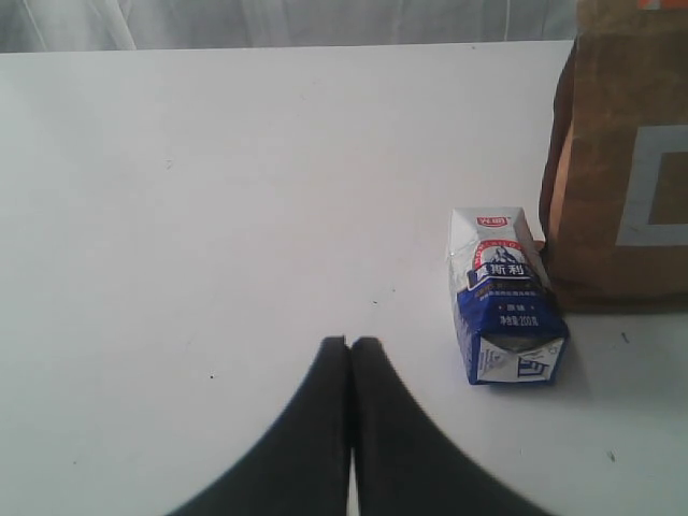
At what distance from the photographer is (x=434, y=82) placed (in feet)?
1.966

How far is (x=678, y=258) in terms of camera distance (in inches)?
11.08

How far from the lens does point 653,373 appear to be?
0.278 meters

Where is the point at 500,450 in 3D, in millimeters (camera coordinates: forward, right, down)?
(250, 74, 102)

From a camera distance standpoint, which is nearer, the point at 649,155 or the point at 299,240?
the point at 649,155

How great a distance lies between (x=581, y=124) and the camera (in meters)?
0.255

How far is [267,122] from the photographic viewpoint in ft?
1.792

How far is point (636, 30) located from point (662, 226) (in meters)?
0.098

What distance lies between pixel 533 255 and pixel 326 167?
22.6cm

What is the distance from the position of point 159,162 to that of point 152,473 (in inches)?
12.23

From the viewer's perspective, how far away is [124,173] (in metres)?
0.481

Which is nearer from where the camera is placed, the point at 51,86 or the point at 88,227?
the point at 88,227

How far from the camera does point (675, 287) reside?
0.294 meters

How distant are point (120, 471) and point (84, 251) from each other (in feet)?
0.628

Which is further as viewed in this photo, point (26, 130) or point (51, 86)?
point (51, 86)

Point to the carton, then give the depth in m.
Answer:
[502,296], 0.258 m

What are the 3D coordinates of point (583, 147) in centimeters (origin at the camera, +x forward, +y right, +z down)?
(25.9, 11.7, -4.2)

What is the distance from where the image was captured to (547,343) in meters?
0.248
